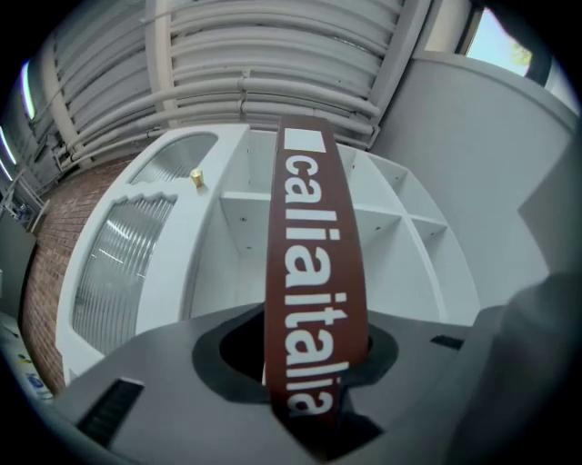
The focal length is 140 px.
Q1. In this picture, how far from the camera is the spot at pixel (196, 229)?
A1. 146 mm

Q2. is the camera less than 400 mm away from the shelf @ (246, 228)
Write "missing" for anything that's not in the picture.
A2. Yes

